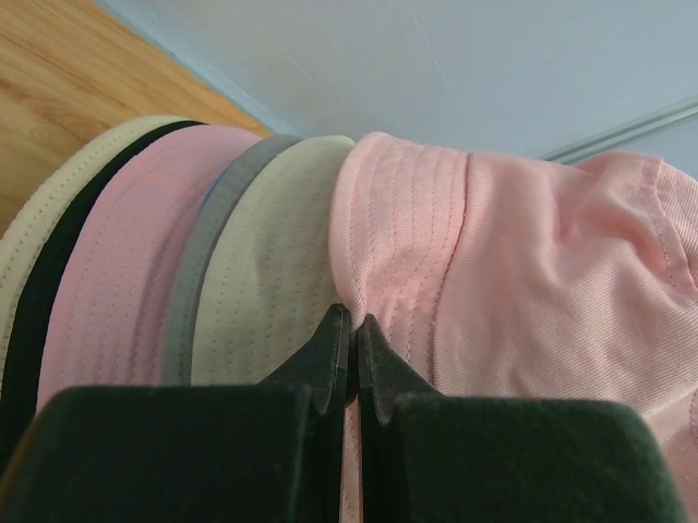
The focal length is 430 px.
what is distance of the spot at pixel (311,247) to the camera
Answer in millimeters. Somewhere near 144 mm.
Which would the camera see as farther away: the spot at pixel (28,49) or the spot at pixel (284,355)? The spot at pixel (28,49) sits farther back.
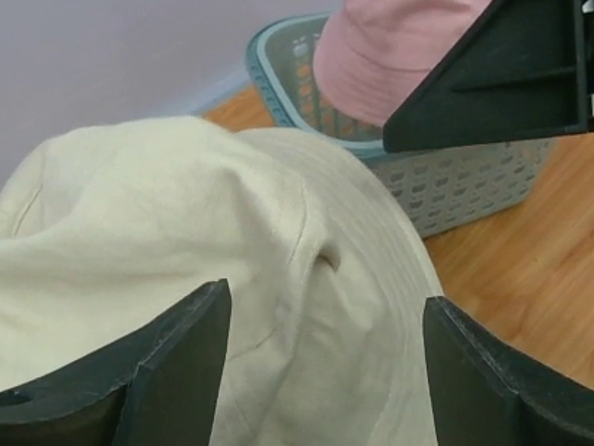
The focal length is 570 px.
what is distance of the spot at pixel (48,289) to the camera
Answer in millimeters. Somewhere near 193 mm.
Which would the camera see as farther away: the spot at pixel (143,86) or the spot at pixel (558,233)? The spot at pixel (143,86) sits farther back.
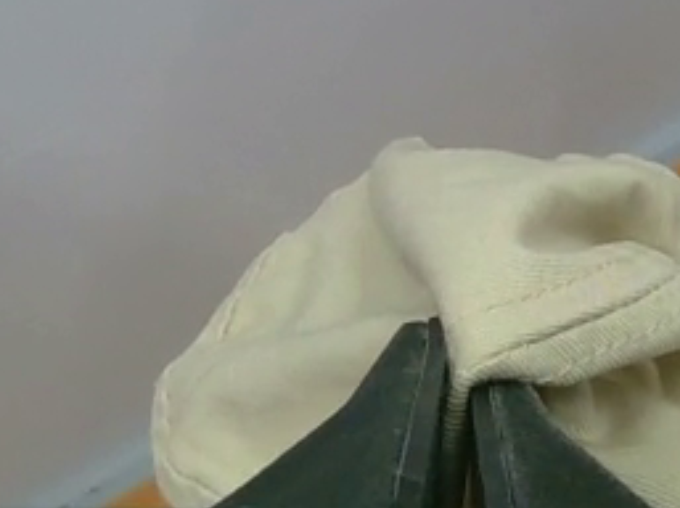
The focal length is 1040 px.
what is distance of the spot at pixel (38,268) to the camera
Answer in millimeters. Somewhere near 632 mm.
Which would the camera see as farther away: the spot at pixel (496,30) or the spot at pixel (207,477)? The spot at pixel (496,30) sits farther back.
